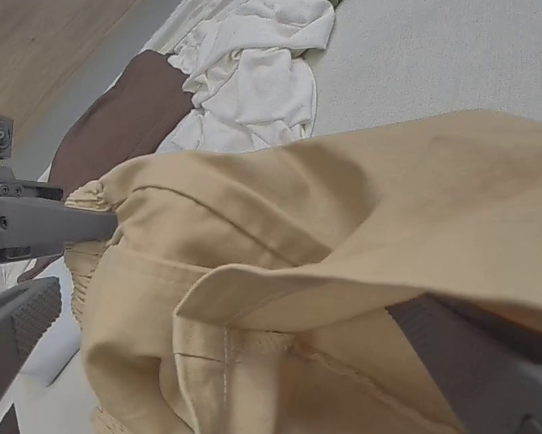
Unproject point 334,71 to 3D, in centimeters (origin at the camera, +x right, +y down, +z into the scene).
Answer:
(5.9, -12.3, 28.6)

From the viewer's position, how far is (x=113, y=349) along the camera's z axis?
0.13 meters

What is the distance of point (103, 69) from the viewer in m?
0.78

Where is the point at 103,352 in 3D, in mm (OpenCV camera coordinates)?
(-62, 55, 127)

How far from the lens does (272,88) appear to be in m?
0.28

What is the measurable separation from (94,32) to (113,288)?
33.12 inches

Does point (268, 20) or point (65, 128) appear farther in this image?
point (65, 128)

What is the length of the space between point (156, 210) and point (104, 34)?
0.82 m

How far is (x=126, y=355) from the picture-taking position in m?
0.13

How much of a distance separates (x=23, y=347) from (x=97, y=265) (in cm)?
8.3

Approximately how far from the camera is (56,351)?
11.93 inches

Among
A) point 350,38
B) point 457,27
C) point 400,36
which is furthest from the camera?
point 350,38

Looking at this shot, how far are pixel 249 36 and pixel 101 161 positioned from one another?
0.24 meters

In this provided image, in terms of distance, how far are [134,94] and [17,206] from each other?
34.9cm

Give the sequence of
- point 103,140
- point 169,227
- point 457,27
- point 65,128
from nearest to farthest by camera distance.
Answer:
point 169,227 → point 457,27 → point 103,140 → point 65,128

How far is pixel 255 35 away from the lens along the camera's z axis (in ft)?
1.03

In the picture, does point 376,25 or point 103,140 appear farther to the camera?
point 103,140

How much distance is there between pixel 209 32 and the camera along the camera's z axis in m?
0.41

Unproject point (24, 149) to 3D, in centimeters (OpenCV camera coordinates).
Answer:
(-58.7, -13.1, 70.7)

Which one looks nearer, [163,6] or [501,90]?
[501,90]

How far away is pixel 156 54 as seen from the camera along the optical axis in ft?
1.64

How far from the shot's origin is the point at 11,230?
0.504 ft

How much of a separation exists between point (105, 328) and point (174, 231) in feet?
0.15
